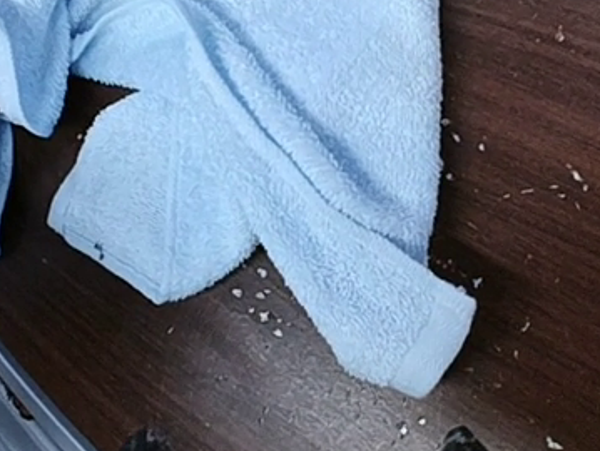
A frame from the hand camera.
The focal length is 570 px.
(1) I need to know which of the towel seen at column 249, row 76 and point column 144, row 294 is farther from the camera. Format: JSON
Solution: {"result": "point column 144, row 294"}
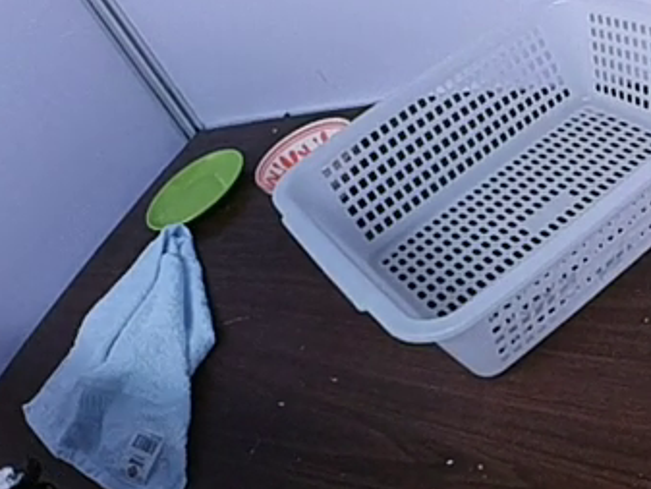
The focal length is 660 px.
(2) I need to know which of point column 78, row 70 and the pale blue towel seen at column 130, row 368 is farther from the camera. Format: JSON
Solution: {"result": "point column 78, row 70"}
